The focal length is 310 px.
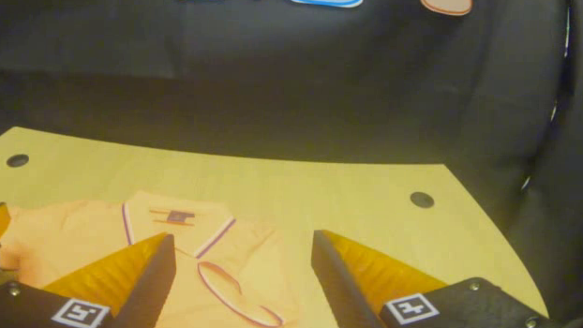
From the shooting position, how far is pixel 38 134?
51.0 cm

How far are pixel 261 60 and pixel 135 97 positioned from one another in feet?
0.873

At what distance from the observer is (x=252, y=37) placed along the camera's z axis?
0.489 m

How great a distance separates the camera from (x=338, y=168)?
0.613 m

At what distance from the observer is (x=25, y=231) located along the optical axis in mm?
305

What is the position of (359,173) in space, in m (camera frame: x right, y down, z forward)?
(0.139, 0.026, 0.602)

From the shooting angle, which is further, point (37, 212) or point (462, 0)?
point (462, 0)

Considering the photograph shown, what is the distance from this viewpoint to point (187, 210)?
434mm

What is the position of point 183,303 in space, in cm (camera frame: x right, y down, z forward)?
(-11.5, 19.3, 30.2)

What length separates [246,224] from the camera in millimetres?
443

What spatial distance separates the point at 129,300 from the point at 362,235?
407 mm

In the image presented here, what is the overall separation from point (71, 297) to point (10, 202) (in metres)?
0.459

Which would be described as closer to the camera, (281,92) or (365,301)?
(365,301)

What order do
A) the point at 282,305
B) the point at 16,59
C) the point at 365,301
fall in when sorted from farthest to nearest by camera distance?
1. the point at 16,59
2. the point at 282,305
3. the point at 365,301

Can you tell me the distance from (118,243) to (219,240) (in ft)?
0.467

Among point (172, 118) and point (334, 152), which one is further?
point (334, 152)

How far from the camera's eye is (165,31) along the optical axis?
1.522 ft

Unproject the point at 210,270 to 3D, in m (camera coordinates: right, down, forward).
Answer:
(-0.091, 0.151, 0.337)

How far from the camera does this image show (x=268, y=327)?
11.54 inches

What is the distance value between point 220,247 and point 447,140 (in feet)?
1.874

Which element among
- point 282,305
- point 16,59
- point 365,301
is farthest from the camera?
point 16,59

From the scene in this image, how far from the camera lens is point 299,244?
1.388 feet

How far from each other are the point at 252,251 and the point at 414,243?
25.4cm
